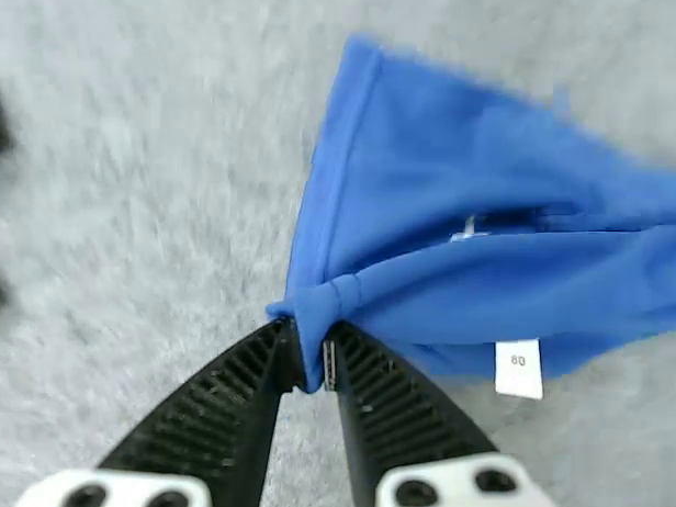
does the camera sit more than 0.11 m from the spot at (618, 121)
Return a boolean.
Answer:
True
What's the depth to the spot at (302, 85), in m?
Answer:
Approximately 0.249 m.
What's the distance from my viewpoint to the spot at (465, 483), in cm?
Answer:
Approximately 7.4 cm.
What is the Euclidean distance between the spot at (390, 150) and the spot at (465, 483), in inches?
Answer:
Approximately 6.4 in.
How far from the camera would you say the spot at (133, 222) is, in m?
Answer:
Approximately 0.242 m.
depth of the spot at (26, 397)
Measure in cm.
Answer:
Approximately 23.9 cm.
